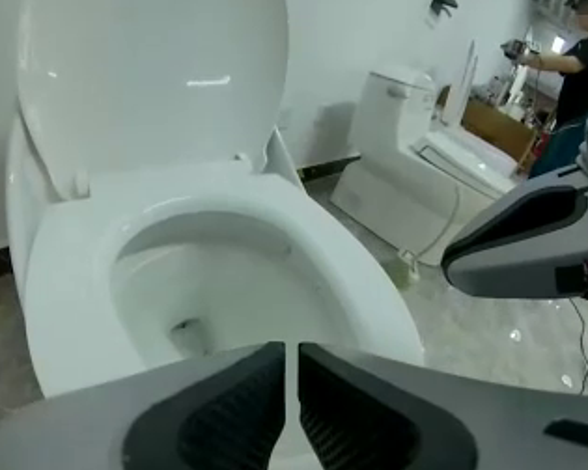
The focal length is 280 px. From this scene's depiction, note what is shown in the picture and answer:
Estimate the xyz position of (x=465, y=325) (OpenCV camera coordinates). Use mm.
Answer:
(644, 350, 963)

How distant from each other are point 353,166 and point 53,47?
3.878 feet

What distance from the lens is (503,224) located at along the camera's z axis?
0.166m

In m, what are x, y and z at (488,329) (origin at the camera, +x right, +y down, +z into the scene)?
(0.759, 0.383, 0.975)

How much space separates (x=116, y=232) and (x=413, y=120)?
1082 mm

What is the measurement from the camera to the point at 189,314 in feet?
1.656

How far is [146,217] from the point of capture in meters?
0.318

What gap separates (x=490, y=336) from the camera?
0.947 metres

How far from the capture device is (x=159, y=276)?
418 mm

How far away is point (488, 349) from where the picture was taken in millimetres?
896

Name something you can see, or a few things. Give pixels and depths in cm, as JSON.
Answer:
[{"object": "lid", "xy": [157, 30], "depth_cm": 28.9}]

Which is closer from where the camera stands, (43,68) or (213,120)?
(43,68)

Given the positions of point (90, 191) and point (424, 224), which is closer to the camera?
point (90, 191)

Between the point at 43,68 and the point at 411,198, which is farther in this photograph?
the point at 411,198

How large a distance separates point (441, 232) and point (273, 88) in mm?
892

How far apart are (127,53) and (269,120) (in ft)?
0.785

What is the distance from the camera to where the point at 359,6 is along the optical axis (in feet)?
2.860

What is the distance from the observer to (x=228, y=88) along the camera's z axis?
1.271ft
